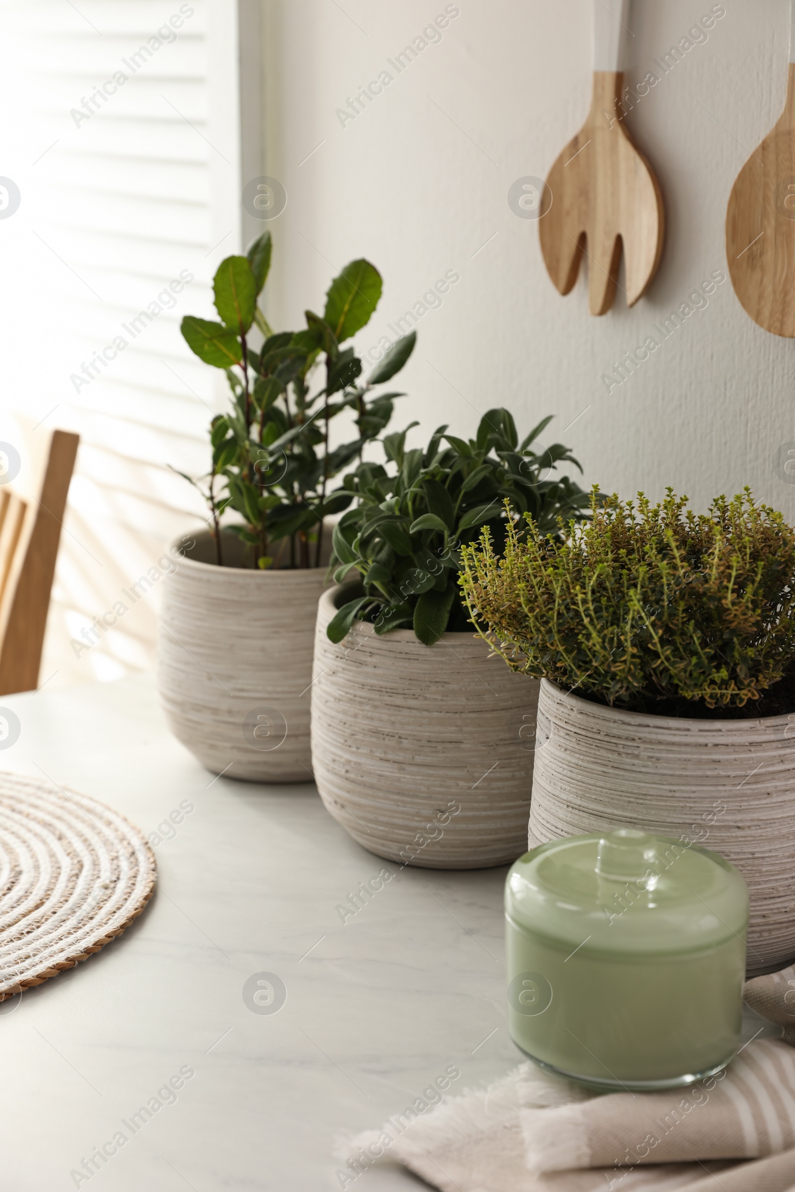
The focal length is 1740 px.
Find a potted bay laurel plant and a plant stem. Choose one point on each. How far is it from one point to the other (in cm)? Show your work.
Potted bay laurel plant: pixel (268, 519), depth ≈ 114.2 cm
Plant stem: pixel (324, 470), depth ≈ 112.9 cm
Gap across the image ≈ 4.9 cm
Depth gap = 114.2 − 112.9 = 1.3 cm
Distance = √(gap across the image² + depth gap²) = √(4.9² + 1.3²) = 5.1 cm
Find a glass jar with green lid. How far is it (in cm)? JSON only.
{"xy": [625, 960], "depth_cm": 81.1}
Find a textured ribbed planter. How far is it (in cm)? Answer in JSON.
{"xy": [422, 745], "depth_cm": 98.8}
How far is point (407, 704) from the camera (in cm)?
98.6
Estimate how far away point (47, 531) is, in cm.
146.8
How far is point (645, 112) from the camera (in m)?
1.063
